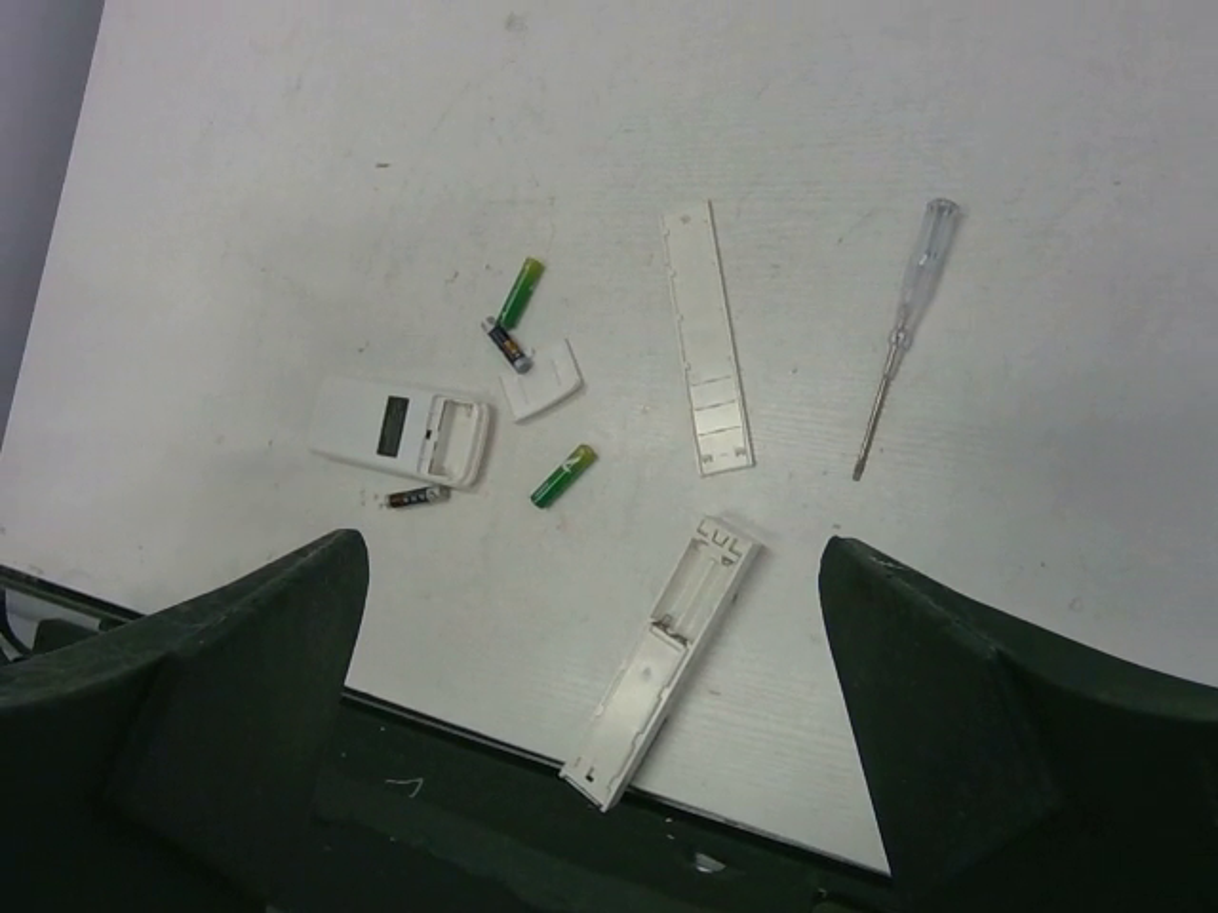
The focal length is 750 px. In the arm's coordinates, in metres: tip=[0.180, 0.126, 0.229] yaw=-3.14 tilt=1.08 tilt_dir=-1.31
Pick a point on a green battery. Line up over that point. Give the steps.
Green battery: pixel (581, 457)
Spot straight below the gripper: (807, 563)
Error right in the image ≈ -0.118 m
Error up in the image ≈ 0.057 m
Image right, in the arm's axes = (cos(yaw), sin(yaw)) = (cos(-3.14), sin(-3.14)) = (-1.000, -0.002)
Image up, in the arm's axes = (-sin(yaw), cos(yaw)) = (0.002, -1.000)
Move = error right * image right + error up * image up = -0.118 * (-1.000, -0.002) + 0.057 * (0.002, -1.000) = (0.118, -0.057) m
Target = tip + move = (0.180, 0.126) + (0.118, -0.057) = (0.298, 0.069) m
Length of the move = sqrt(0.118^2 + (-0.057)^2) = 0.131 m
Lined up already (within 0.02 m)? 0.131 >= 0.02, so no
